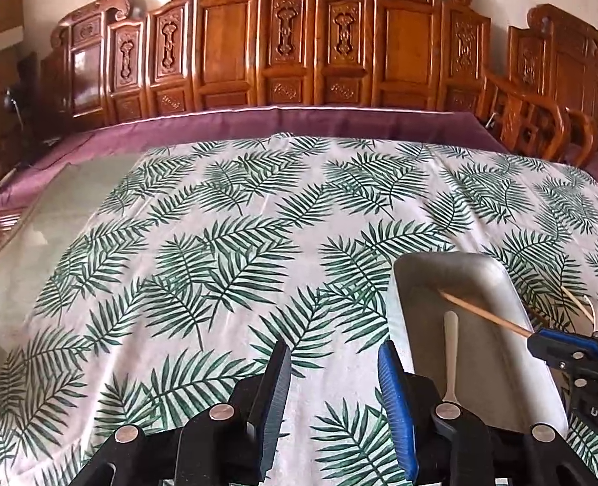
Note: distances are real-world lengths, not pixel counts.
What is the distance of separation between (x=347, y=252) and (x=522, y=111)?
2.911 feet

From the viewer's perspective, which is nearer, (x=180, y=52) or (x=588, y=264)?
(x=588, y=264)

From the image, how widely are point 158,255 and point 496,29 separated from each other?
1.47 m

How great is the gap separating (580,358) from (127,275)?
0.44 metres

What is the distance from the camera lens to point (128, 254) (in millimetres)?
386

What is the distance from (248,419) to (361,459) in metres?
0.18

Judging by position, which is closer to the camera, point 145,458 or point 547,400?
point 145,458

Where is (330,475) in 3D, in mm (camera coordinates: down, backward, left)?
(172, -195, -19)

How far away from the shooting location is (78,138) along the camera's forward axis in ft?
3.82

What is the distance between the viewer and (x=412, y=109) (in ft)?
3.75

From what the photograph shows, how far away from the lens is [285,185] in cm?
49.4

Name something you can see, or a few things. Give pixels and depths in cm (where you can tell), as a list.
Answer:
- grey tray [476, 285]: 30.7 cm
- white spoon [451, 348]: 26.2 cm
- palm-leaf tablecloth [210, 248]: 39.0 cm
- chopstick [485, 314]

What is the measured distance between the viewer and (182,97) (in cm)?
118.3

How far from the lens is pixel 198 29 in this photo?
1.05 m

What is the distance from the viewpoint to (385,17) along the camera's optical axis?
3.228 feet

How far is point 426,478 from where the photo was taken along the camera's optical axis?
5.8 centimetres

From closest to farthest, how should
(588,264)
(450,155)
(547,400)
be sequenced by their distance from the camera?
(547,400), (588,264), (450,155)

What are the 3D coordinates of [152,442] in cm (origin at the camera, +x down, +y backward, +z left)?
(5.3, -7.0, 4.2)
